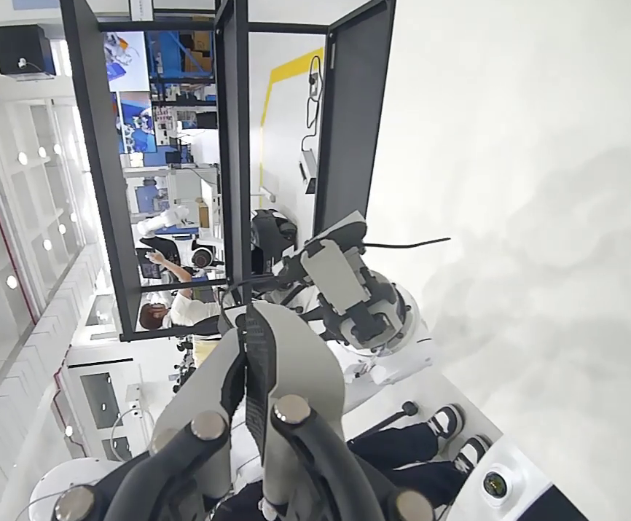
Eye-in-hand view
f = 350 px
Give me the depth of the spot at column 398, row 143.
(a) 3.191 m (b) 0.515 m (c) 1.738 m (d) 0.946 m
b

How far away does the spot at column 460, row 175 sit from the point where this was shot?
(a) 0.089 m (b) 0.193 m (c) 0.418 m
c

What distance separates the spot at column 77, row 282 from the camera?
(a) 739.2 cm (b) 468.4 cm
b

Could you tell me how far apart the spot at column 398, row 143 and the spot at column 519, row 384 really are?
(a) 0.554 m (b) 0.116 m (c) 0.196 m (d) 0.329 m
d

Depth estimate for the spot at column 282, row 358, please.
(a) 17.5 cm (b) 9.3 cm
b

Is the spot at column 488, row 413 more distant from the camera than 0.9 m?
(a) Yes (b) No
b

